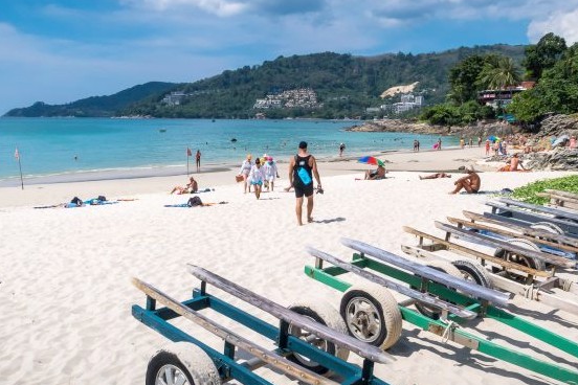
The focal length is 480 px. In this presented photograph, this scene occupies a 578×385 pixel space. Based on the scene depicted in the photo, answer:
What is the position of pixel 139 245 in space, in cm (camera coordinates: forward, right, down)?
(994, -303, 107)

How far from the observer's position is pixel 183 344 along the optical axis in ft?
12.8

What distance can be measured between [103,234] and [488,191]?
12.8 meters

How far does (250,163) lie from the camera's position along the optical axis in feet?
62.5

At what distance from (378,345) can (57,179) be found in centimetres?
3050

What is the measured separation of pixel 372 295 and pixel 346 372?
4.32 ft

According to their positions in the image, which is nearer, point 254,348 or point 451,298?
point 254,348

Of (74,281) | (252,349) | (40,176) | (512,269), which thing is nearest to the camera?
(252,349)

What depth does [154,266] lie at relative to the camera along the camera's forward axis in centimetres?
853

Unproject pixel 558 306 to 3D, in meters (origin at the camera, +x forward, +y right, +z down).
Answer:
(4.76, 2.68, 1.13)

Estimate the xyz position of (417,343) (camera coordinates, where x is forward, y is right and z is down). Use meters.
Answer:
(5.43, 1.44, 1.70)

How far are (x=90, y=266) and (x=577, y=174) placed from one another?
66.5 feet

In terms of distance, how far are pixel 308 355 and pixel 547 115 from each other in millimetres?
59926

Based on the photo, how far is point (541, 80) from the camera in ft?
186

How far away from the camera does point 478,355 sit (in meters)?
5.20

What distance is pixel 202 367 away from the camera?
11.9 feet

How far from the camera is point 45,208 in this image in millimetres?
17291

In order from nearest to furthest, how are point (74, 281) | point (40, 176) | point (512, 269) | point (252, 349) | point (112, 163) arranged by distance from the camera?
point (252, 349) < point (512, 269) < point (74, 281) < point (40, 176) < point (112, 163)

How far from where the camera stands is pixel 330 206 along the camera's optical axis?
14239 millimetres

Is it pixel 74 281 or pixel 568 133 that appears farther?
pixel 568 133

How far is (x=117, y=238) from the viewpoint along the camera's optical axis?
10.6m

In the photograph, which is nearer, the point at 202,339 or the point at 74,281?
the point at 202,339

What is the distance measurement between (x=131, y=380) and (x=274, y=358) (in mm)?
1934
